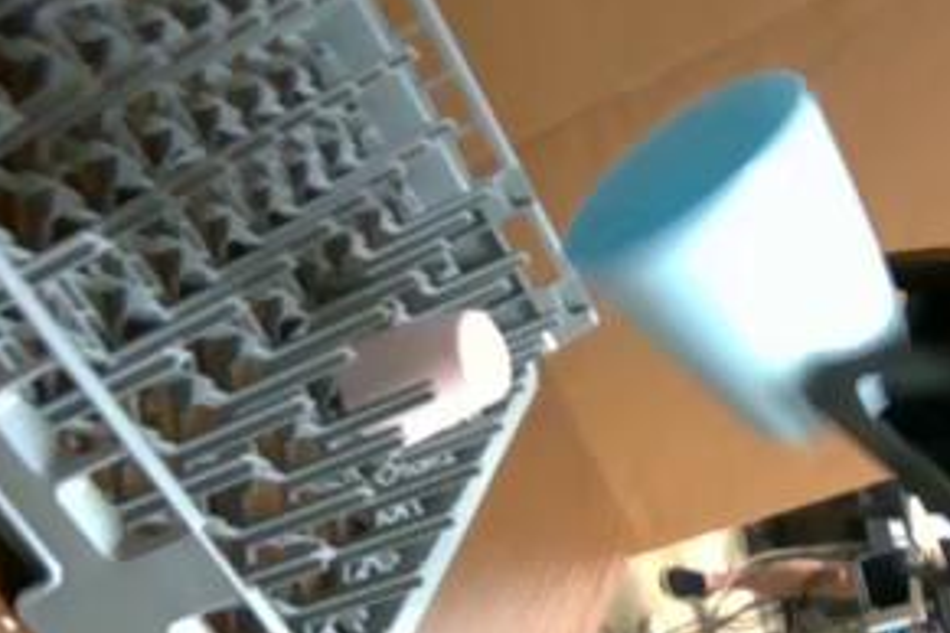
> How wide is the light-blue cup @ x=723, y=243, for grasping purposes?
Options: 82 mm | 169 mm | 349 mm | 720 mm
82 mm
